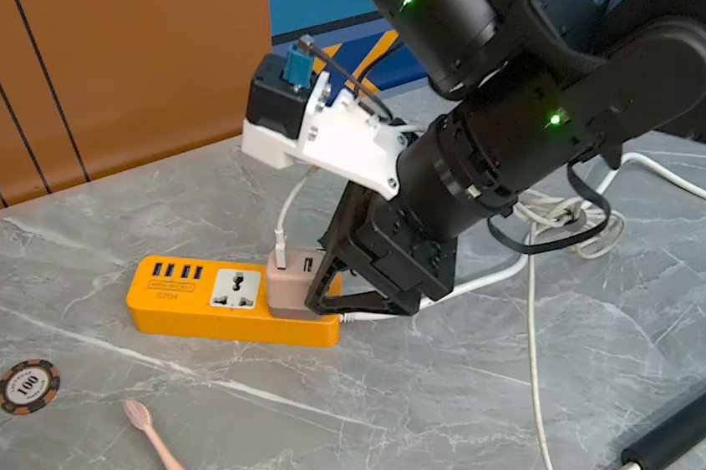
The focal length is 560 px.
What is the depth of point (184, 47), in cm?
51.7
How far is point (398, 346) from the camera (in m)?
0.450
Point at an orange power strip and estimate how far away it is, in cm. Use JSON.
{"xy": [193, 297], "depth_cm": 41.9}
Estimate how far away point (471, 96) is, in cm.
28.7
